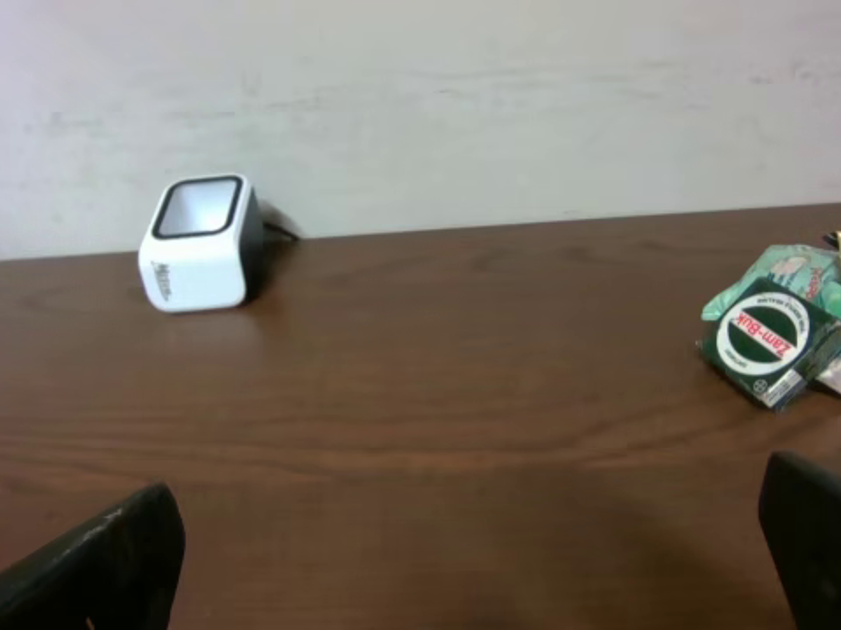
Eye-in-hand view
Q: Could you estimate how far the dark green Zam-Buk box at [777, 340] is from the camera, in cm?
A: about 33.6 centimetres
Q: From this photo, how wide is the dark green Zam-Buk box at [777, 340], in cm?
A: about 6.3 centimetres
